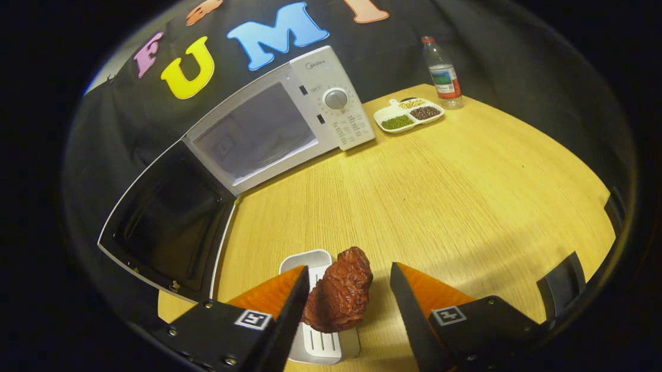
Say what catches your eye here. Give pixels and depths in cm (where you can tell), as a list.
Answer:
- white tray (314, 332)
- meat (338, 291)
- wooden table (450, 189): 23.0 cm
- microwave (283, 124): 38.9 cm

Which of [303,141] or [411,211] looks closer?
[411,211]

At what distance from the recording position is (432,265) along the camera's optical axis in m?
0.175

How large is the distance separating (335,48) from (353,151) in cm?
53.2

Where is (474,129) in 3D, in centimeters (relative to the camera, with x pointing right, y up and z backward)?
(26.7, 12.7, -28.3)

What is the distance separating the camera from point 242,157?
0.435 meters

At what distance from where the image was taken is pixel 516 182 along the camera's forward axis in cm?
17.7

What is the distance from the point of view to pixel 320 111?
329mm

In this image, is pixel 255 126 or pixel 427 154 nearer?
pixel 427 154

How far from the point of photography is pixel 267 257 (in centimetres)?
29.9

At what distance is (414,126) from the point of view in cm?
36.5

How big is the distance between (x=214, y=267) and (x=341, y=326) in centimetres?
32.0

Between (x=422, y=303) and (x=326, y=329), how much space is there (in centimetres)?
7.9

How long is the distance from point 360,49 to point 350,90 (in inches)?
19.03

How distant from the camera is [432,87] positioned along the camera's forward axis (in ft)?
1.633

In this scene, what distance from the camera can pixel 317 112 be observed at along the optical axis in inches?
14.13

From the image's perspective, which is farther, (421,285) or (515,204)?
(515,204)

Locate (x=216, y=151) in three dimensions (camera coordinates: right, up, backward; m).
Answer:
(-0.272, 0.095, -0.399)
